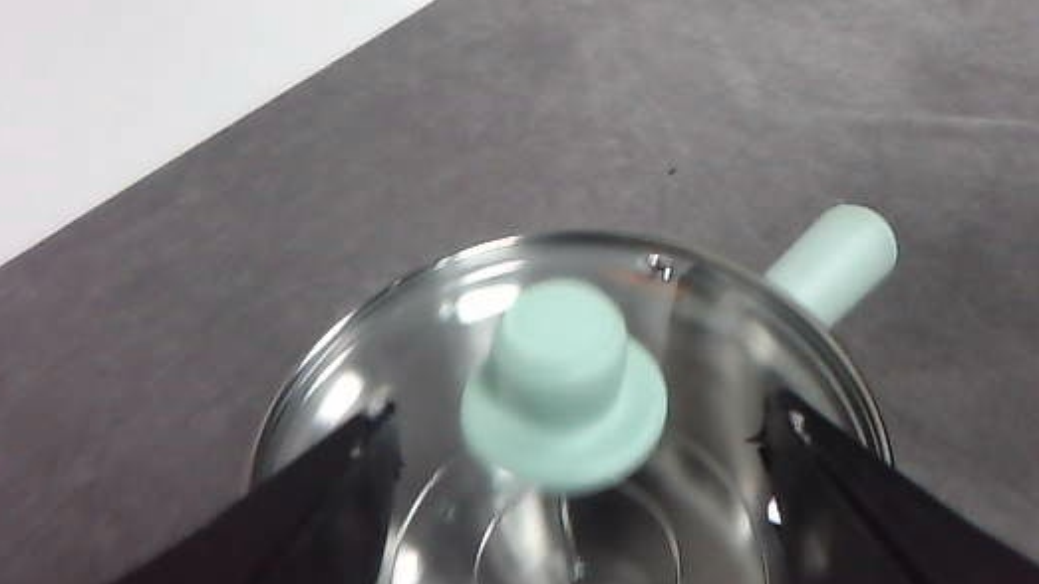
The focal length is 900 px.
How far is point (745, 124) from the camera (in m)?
0.593
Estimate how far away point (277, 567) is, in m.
0.084
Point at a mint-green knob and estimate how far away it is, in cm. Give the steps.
Location: (563, 406)
Edges: (527, 481), (617, 308)
Span in the image = √((617 − 527)² + (481 − 308)²) = 195 px
Real span ≈ 4.4 cm
Distance from the camera = focal length × real span ÷ span in the image = 900 × 4.4 ÷ 195 = 20.3 cm
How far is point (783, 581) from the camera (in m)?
0.242
